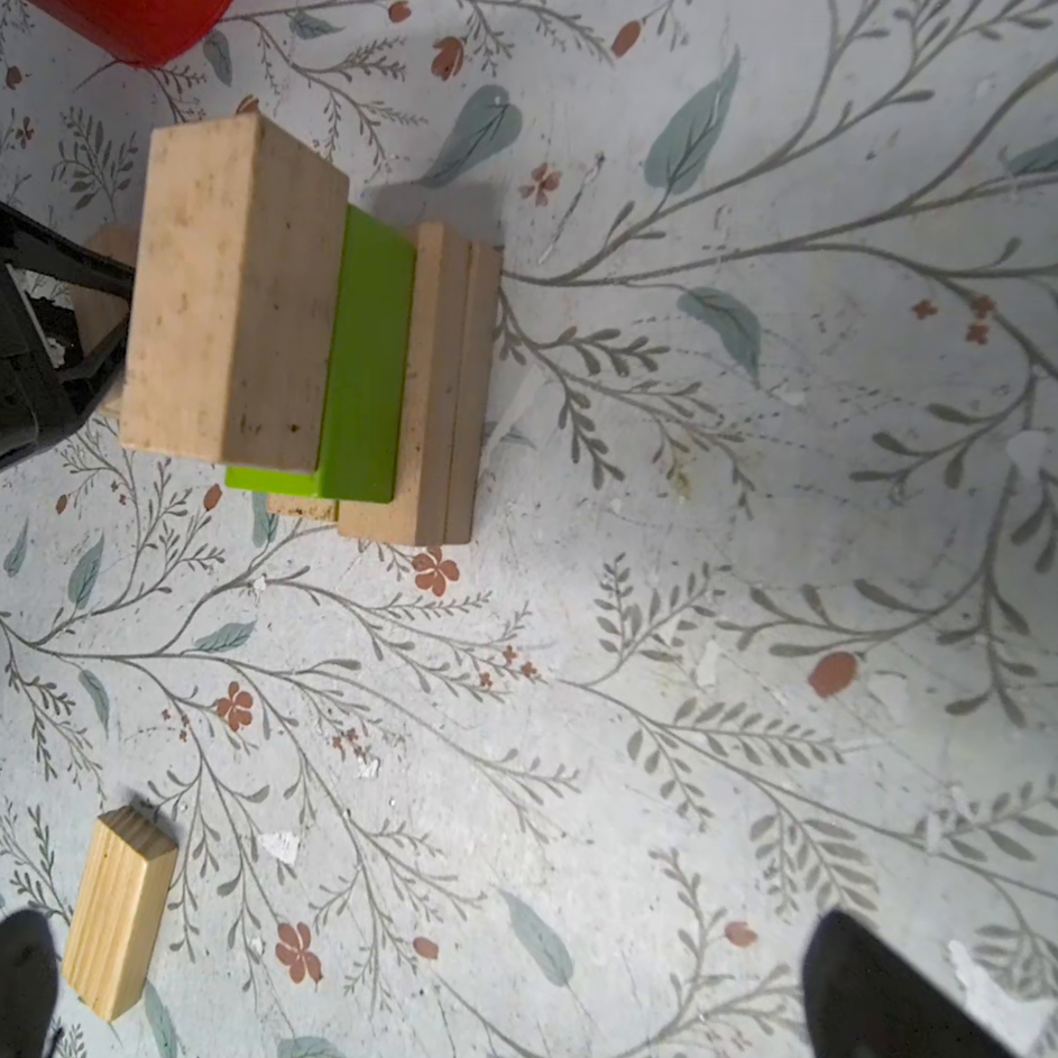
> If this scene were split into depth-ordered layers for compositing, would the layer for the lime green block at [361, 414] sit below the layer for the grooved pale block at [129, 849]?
No.
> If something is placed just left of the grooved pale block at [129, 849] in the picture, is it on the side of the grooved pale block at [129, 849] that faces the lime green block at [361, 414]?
No.
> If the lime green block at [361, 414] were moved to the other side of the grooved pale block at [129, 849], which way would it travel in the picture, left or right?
Left.
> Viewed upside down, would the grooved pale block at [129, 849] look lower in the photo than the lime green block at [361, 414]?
No.
